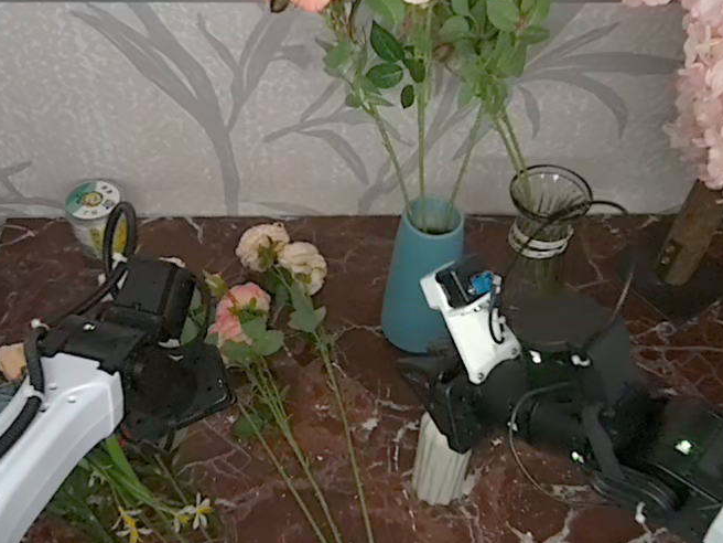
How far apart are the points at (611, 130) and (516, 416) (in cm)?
70.1
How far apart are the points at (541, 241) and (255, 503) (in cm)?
46.6
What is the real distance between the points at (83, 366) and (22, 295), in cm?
62.1
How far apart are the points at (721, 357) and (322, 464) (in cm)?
55.8
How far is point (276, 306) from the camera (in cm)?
110.8
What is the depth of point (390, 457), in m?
0.981
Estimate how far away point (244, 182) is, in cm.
121.7
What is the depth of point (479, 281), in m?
0.599
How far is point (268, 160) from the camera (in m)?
1.188
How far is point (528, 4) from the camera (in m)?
0.835
